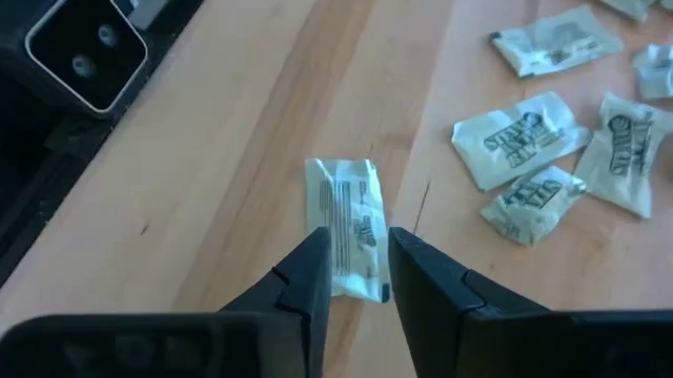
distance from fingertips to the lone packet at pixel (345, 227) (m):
0.032
